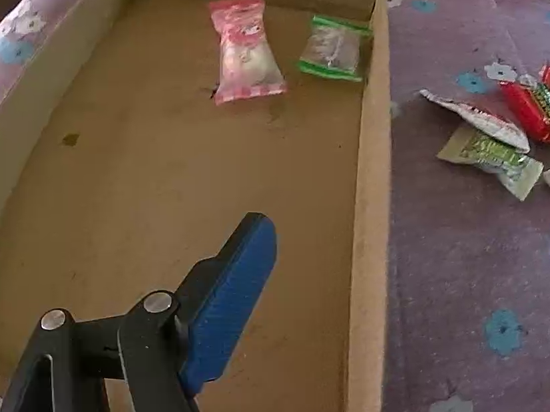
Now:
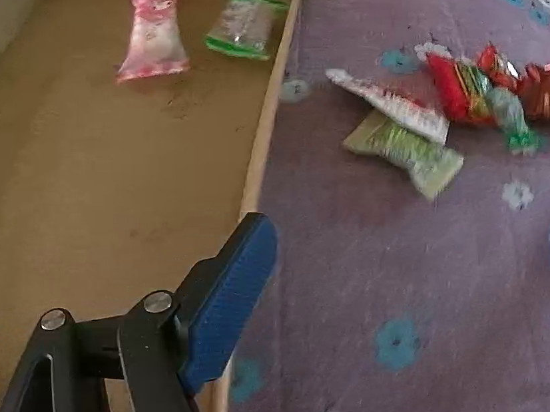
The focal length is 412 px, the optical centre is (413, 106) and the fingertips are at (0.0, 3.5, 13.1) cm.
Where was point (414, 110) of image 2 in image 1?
[500, 124]
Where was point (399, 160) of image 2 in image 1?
[492, 168]
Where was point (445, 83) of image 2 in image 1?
[517, 99]
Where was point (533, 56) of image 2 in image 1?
out of view
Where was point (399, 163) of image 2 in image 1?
[491, 171]
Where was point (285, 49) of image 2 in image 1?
[384, 71]
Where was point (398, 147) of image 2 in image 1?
[490, 157]
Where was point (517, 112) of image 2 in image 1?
out of view
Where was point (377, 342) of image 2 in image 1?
[486, 331]
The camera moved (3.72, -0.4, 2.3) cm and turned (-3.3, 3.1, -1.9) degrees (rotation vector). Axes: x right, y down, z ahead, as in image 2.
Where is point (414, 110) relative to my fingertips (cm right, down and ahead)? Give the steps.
Match in image 1: (500, 124)
Lens distortion: small
Without the rotation = (500, 124) rotated by (3.3, -3.1, 1.9) degrees = (477, 103)
Shift in x = 477 − 414 = 63 px
Pixels from centre = 477 − 413 = 64 px
Depth = (focal length × move right − pixels from centre × move ahead) / shift = (412 × 3.72 − 64 × 2.3) / 63 = (1532.64 − 147.2) / 63 = 1385.44 / 63 = 22.0 cm
Right of the camera = (x − centre x) × depth / focal length = (414 − 413) × 22.0 / 412 = 0.1 cm
Down from the camera = (y − centre y) × depth / focal length = (110 − 106) × 22.0 / 412 = 0.2 cm
From the fingertips = (right, down, depth) − fingertips = (0.1, 0.2, 22.0) − (0.0, 3.5, 13.1) = (0.1, -3.3, 8.9) cm
Would closing now pinch that exact spot? no
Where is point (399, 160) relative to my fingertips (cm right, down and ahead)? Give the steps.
Match in image 1: (492, 168)
Lens distortion: small
Without the rotation = (492, 168) rotated by (3.3, -3.1, 1.9) degrees = (467, 146)
Shift in x = 467 − 399 = 68 px
Pixels from centre = 467 − 413 = 54 px
Depth = (focal length × move right − pixels from centre × move ahead) / shift = (412 × 3.72 − 54 × 2.3) / 68 = (1532.64 − 124.2) / 68 = 1408.44 / 68 = 20.7 cm
Right of the camera = (x − centre x) × depth / focal length = (399 − 413) × 20.7 / 412 = -0.7 cm
Down from the camera = (y − centre y) × depth / focal length = (160 − 106) × 20.7 / 412 = 2.7 cm
From the fingertips = (right, down, depth) − fingertips = (-0.7, 2.7, 20.7) − (0.0, 3.5, 13.1) = (-0.7, -0.8, 7.6) cm
Would closing now pinch that exact spot? no
